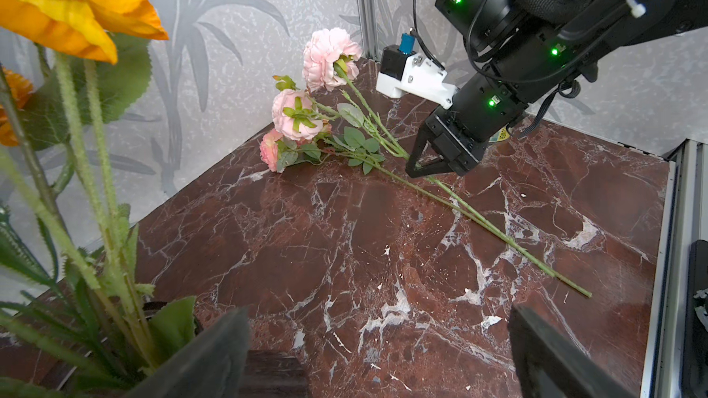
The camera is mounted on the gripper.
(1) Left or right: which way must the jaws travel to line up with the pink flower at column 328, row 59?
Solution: Left.
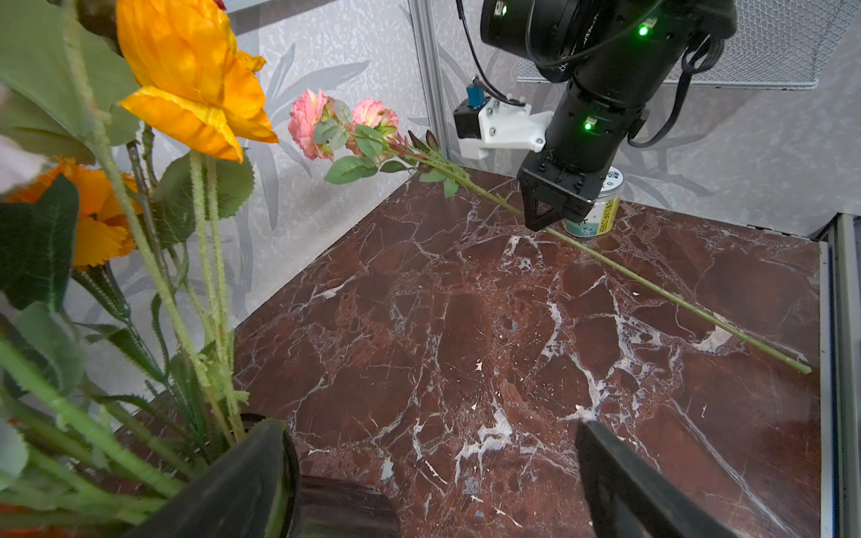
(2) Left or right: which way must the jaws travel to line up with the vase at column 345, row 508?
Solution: Left.
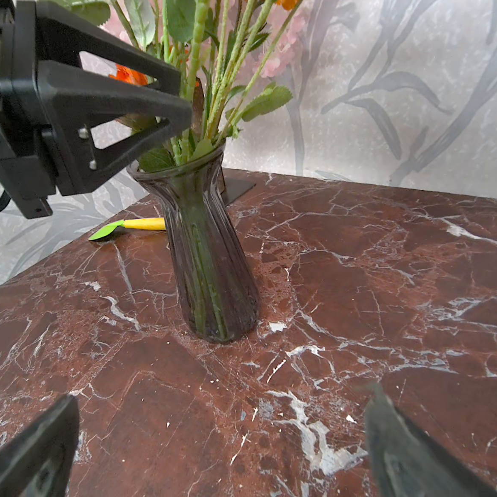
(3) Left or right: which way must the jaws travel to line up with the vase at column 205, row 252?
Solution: Left.
